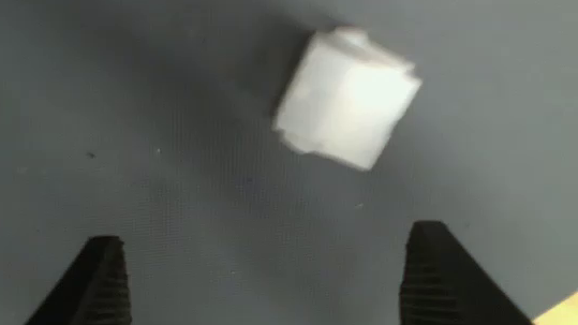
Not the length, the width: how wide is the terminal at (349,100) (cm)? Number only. 2.7
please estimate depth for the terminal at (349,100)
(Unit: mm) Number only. 146
